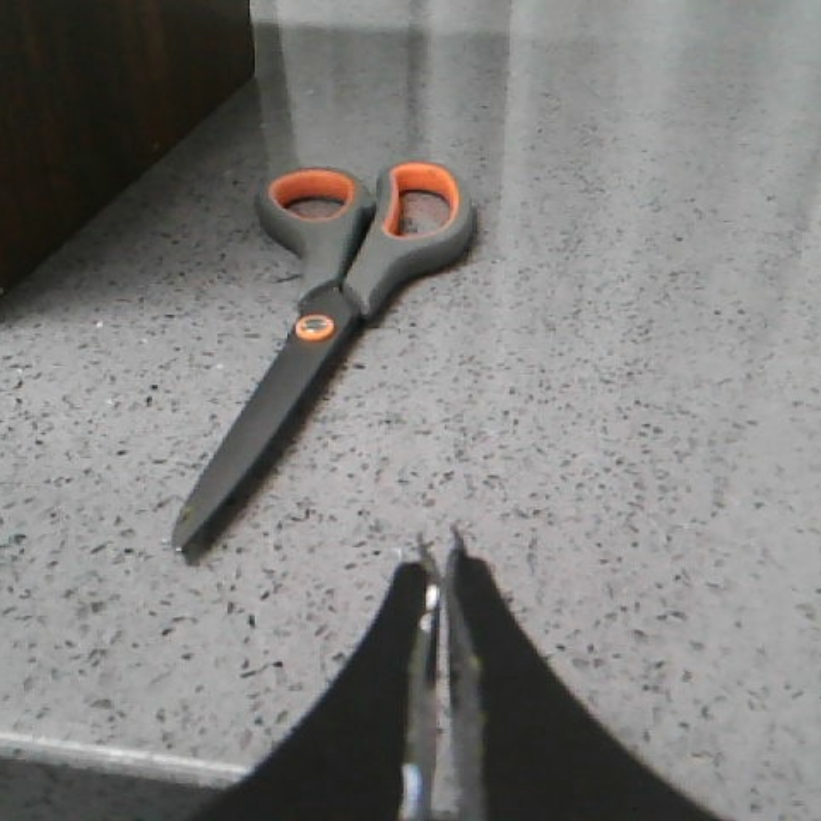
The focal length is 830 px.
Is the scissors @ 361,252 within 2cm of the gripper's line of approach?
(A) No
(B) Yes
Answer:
A
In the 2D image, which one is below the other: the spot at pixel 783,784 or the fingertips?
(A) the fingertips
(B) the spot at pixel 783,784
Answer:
B
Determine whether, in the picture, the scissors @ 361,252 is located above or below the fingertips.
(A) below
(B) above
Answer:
B
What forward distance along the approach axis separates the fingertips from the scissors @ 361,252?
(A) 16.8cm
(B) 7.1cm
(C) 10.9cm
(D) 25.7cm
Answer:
A
